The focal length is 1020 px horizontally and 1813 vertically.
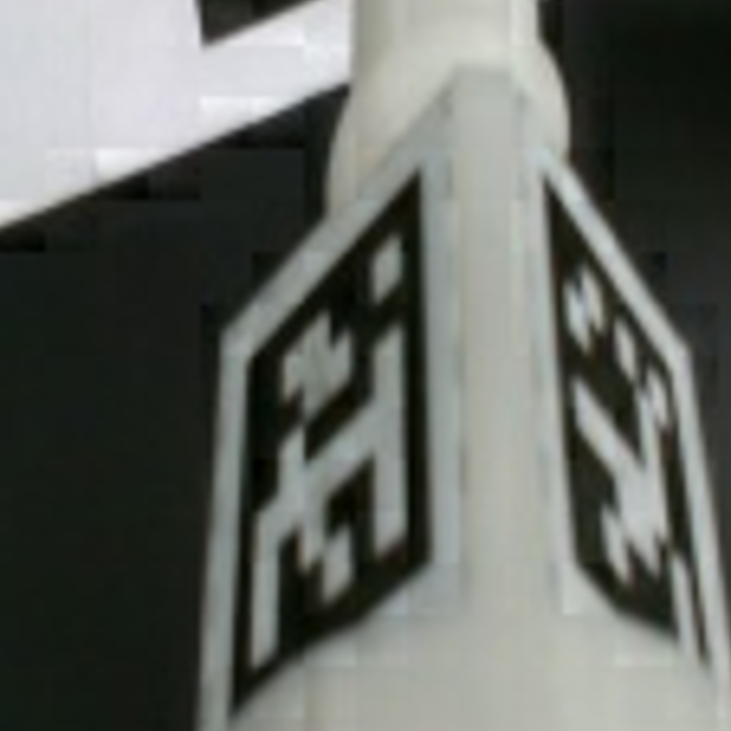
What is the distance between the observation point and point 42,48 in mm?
190

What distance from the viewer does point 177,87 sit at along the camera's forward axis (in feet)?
0.619

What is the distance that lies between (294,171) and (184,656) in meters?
0.052

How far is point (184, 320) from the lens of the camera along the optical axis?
0.180 metres

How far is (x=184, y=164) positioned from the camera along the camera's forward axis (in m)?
0.186

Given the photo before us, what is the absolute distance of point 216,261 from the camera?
0.596 feet

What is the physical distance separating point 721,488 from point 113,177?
0.365ft

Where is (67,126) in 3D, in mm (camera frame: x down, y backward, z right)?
(-24, -187, -54)

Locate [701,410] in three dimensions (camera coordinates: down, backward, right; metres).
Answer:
(0.004, -0.176, 0.059)

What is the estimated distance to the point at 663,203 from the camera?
0.604 ft

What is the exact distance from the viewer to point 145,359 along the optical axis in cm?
17.8

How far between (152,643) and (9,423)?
3.3cm

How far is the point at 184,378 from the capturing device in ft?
0.582

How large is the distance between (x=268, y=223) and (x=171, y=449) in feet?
0.093

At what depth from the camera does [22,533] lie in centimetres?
17.2

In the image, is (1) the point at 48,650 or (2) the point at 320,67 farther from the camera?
(2) the point at 320,67

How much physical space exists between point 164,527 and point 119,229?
0.032 meters

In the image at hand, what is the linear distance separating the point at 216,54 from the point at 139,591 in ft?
0.189

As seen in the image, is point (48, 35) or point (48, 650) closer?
point (48, 650)

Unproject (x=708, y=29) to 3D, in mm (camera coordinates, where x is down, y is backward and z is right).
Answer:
(-36, -191, 65)
